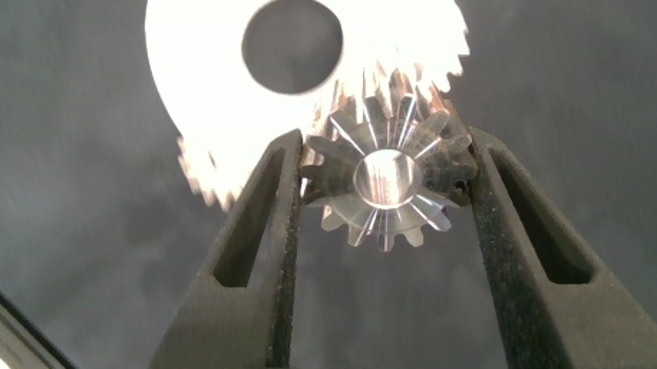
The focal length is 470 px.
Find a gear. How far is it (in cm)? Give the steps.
Position in the image: (388, 165)
Endpoints: (324, 209), (461, 125)
Apparent span = √((461 - 324)² + (209 - 125)²) = 161 px
Actual span ≈ 3.9 cm
Depth = focal length · actual span / apparent span = 470 · 3.9 / 161 = 11.4 cm
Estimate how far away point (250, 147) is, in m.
0.22
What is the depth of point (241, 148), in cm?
22.2
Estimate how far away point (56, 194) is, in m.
0.25
